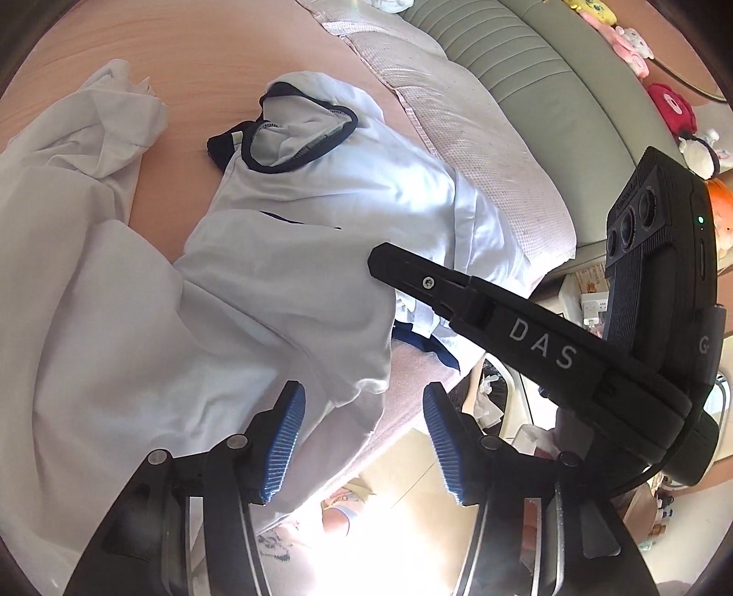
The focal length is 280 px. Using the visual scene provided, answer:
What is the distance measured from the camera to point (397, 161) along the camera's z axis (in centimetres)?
21.3

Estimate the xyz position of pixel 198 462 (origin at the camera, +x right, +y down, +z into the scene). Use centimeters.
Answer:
(-5.4, 4.9, 7.1)

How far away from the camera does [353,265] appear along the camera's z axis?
0.14 meters

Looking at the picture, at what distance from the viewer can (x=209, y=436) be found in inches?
4.04

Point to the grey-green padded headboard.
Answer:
[541,69]

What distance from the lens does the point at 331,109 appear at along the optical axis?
20.4 cm

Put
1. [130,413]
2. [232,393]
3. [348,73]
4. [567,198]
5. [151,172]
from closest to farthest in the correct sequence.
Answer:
[130,413]
[232,393]
[151,172]
[348,73]
[567,198]

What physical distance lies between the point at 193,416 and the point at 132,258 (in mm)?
75

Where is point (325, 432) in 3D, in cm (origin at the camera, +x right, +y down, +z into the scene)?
(-2.1, 6.7, 14.9)

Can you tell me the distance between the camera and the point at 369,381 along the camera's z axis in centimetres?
13.8

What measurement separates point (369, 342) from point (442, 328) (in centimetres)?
12.8

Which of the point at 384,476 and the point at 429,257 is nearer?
the point at 429,257

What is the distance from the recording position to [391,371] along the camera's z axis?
8.98 inches

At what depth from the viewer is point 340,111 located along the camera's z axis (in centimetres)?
20.5

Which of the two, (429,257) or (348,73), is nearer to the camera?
(429,257)

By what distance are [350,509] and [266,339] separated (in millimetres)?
519

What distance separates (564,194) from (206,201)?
79.4 centimetres

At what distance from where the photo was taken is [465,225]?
24.0 cm
